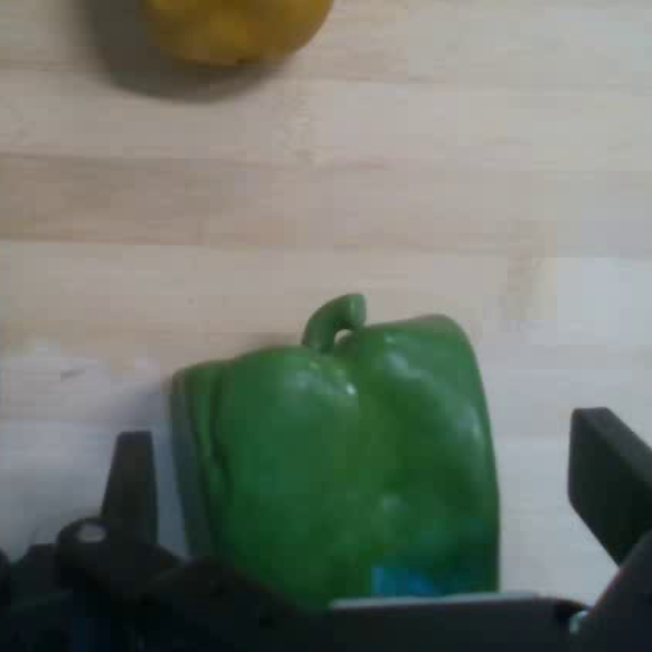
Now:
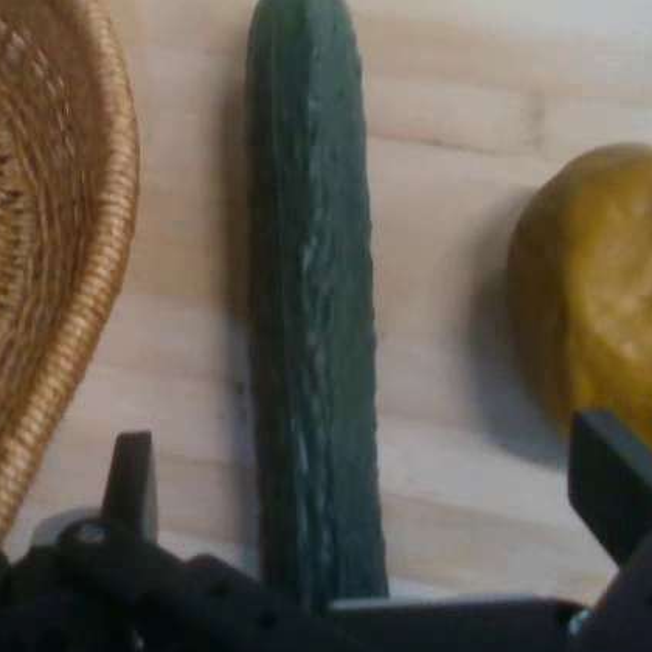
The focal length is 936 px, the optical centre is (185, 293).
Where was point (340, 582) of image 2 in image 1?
out of view
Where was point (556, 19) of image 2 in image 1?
out of view
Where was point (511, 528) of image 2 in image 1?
[133, 169]
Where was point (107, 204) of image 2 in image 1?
out of view
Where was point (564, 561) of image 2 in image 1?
[191, 194]
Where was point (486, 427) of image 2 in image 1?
[100, 66]
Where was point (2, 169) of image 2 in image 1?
out of view
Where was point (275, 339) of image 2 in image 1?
out of view
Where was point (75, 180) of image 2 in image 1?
out of view
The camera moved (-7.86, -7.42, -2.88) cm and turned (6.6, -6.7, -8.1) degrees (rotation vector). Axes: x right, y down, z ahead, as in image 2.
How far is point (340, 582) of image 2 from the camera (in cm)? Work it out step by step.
Match in image 1: out of view, so can't triangulate
Depth by eye ≈ 25.1 cm
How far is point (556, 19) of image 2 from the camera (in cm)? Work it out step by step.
Match in image 1: out of view, so can't triangulate
Depth by eye ≈ 33.1 cm
